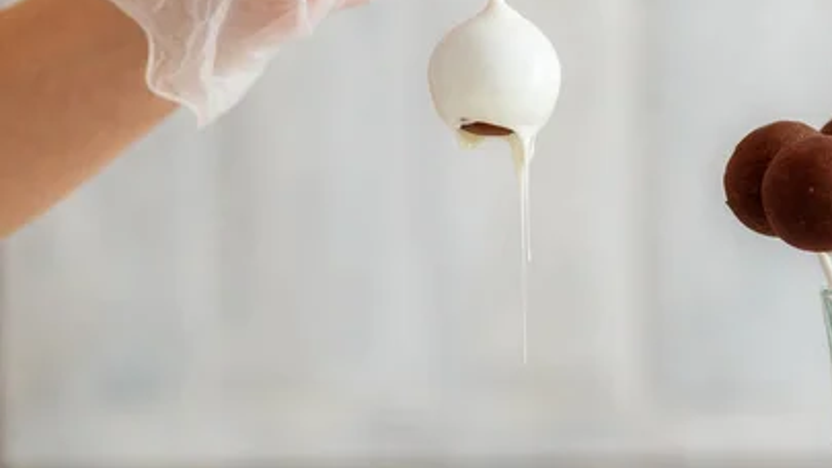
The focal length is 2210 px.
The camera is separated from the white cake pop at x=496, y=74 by 73.1 centimetres.
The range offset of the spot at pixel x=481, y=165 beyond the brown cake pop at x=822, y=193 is 44.2 centimetres.
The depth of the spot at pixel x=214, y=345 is 110.0 centimetres.
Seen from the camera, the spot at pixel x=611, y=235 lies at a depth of 109.8 centimetres.
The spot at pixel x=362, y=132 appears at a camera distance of 110.3 centimetres.
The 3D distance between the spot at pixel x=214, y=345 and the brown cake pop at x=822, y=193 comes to 51.9 centimetres.
